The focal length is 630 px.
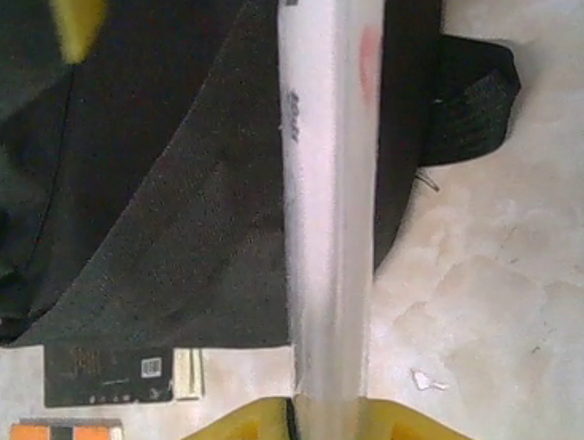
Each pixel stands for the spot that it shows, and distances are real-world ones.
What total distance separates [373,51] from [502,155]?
0.573ft

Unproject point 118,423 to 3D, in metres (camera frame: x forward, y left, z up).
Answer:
(0.447, 0.121, -0.142)

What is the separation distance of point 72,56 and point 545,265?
16.7 centimetres

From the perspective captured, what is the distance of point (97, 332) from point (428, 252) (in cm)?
13.8

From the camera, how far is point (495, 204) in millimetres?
224

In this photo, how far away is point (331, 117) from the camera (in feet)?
0.197

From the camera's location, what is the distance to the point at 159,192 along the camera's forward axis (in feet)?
0.659

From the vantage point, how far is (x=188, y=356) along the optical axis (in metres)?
0.371

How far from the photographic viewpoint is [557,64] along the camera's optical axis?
0.207 meters

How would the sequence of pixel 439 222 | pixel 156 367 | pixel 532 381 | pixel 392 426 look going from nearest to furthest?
1. pixel 392 426
2. pixel 532 381
3. pixel 439 222
4. pixel 156 367

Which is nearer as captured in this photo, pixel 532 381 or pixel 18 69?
pixel 18 69

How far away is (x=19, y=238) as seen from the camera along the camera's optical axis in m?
0.307

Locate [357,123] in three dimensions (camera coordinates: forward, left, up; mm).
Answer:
(61, -6, 9)

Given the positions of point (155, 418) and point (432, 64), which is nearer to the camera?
point (432, 64)

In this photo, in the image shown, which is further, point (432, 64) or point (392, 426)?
point (432, 64)

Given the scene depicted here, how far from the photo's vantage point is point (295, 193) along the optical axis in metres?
0.066

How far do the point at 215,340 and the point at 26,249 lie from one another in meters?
0.101

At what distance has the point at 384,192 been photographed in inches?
9.18

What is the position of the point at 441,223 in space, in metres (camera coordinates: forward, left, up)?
(0.242, -0.058, -0.001)

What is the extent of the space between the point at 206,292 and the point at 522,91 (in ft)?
0.461

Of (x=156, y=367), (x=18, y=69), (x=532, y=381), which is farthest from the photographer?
(x=156, y=367)

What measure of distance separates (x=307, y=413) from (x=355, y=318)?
1.3 centimetres

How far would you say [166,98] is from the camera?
26.7 cm
